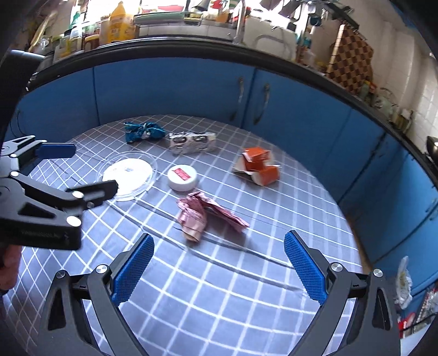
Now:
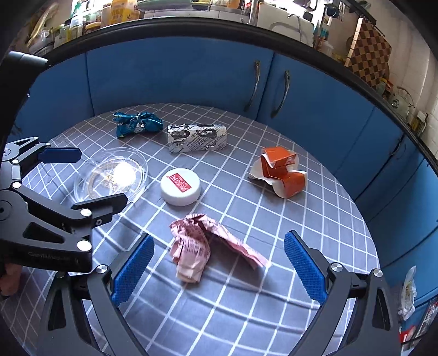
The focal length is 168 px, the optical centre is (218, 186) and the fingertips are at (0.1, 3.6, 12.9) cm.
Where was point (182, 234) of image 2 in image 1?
[186, 207]
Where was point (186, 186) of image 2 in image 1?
[187, 176]
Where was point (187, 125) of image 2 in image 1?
[184, 133]
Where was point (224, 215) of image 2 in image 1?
[215, 197]
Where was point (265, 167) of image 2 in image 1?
[245, 162]
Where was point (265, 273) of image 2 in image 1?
[248, 237]
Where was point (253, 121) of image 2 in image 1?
[238, 129]
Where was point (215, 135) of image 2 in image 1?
[207, 140]
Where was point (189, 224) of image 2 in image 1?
[191, 199]
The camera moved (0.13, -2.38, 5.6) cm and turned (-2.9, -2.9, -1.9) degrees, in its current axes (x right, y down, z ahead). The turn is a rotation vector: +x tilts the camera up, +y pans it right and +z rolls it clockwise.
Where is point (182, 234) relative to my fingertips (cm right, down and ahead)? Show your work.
In image 1: (186, 207)
Lens distortion: small
Corrected for the turn = (186, 207) rotated by (2.9, 2.9, 1.9) degrees = (194, 197)
Disparity in y = 197 - 234 = -37 px
Pixels from centre = 197 - 186 = 11 px
Depth = (focal length * move down - pixels from centre * move ahead) / disparity = (168 * (-2.38) - 11 * 5.6) / (-37) = (-399.84 - 61.6) / (-37) = -461.44 / (-37) = 12.5 cm
Right of the camera: about -2.8 cm
Down from the camera: about 3.8 cm
Offset = (right, down, depth) - fingertips = (-2.8, 3.8, 12.5) - (0.1, 3.6, 12.9) = (-2.9, 0.2, -0.4) cm
Would the fingertips close on that exact spot? maybe
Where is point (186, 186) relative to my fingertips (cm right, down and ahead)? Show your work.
In image 1: (187, 176)
Lens distortion: small
Corrected for the turn = (187, 176) rotated by (2.9, 2.9, 1.9) degrees = (196, 167)
Disparity in y = 167 - 186 = -19 px
Pixels from centre = 167 - 186 = -19 px
Depth = (focal length * move down - pixels from centre * move ahead) / disparity = (168 * (-2.38) - (-19) * 5.6) / (-19) = (-399.84 - (-106.4)) / (-19) = -293.44 / (-19) = 15.4 cm
Right of the camera = (x - centre x) * depth / focal length = (186 - 218) * 15.4 / 168 = -2.9 cm
Down from the camera = (y - centre y) * depth / focal length = (186 - 186) * 15.4 / 168 = 0.0 cm
Offset = (right, down, depth) - fingertips = (-2.9, 0.0, 15.4) - (0.1, 3.6, 12.9) = (-3.0, -3.6, 2.5) cm
Would the fingertips close on that exact spot? no
